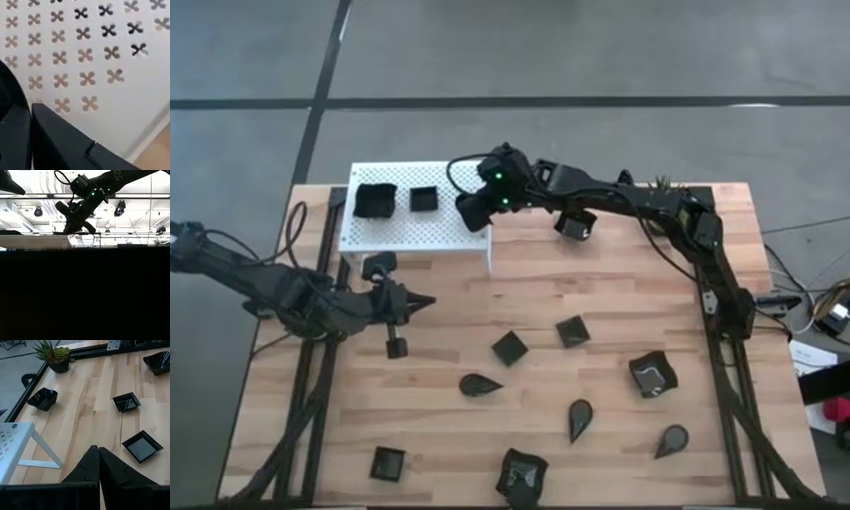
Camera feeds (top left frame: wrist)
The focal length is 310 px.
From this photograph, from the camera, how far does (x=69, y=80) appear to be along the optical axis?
138mm

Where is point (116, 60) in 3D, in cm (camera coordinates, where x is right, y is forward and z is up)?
(1.3, 14.1, 1.1)

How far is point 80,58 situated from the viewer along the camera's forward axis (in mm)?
143

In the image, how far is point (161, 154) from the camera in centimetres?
27.7

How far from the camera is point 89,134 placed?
0.129 meters

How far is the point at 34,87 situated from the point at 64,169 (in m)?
0.072

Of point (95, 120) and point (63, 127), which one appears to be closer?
point (63, 127)

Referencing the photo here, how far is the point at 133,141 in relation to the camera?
0.422ft

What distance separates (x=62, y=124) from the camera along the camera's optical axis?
0.089m

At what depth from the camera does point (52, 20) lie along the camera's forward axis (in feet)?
0.497

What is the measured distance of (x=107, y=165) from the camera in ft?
0.225

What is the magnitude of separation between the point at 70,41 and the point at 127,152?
53 mm

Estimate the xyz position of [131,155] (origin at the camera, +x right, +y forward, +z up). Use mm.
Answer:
(17, 129, -26)

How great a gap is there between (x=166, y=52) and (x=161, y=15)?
0.059 feet

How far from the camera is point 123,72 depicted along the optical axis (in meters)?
0.139

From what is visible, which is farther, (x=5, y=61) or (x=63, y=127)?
(x=5, y=61)

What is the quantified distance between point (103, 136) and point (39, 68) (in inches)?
1.60

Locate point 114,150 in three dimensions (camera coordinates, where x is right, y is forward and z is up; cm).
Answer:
(1.0, 12.7, -2.5)

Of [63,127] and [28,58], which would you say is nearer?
[63,127]

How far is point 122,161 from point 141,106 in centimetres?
6.3

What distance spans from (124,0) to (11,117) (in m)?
0.088
